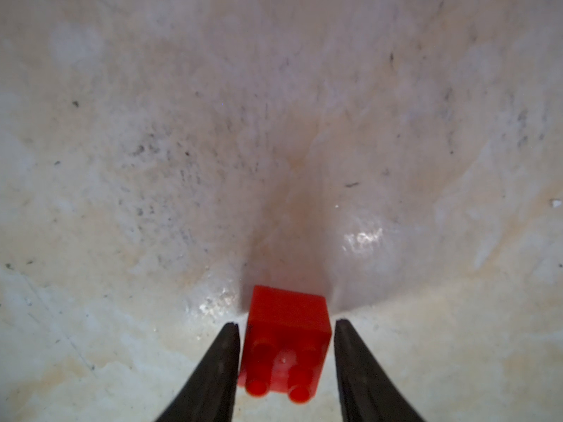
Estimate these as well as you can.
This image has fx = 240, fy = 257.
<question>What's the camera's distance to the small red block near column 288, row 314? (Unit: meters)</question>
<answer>Depth: 0.091 meters.</answer>
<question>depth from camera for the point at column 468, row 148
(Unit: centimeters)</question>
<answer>8.7 centimeters.</answer>
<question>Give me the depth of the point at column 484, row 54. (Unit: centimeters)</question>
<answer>7.9 centimeters from the camera.</answer>
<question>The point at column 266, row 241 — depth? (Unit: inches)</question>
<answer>Close to 3.9 inches.</answer>
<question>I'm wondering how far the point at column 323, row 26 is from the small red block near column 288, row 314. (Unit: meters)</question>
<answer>0.096 meters</answer>
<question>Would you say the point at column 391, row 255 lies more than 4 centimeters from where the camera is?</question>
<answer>Yes.</answer>
